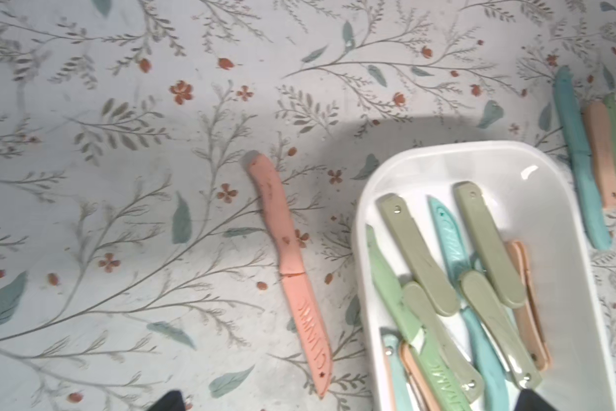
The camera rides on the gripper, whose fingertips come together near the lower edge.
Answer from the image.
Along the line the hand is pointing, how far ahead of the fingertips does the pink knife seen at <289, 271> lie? 13.6 cm
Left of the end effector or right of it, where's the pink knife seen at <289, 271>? left
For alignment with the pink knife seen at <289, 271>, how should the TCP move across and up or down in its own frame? 4.2 cm left, 5.4 cm down
